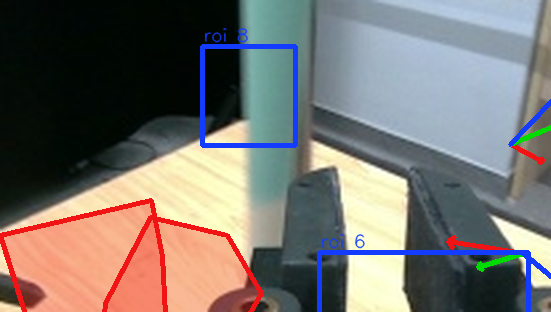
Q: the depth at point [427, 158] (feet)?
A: 5.9 ft from the camera.
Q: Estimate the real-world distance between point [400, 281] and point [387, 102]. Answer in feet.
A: Around 4.5 ft, point to point.
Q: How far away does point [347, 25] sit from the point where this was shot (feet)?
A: About 6.0 ft.
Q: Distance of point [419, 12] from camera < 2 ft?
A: nope
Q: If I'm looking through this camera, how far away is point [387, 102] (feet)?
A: Depth: 6.0 ft.
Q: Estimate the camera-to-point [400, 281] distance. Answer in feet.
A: It's roughly 1.7 ft from the lens.
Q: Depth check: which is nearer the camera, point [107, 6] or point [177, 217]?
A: Point [177, 217] is in front.
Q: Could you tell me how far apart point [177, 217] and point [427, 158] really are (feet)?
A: Straight line: 4.3 ft.
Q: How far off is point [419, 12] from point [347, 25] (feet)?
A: About 0.9 ft apart.
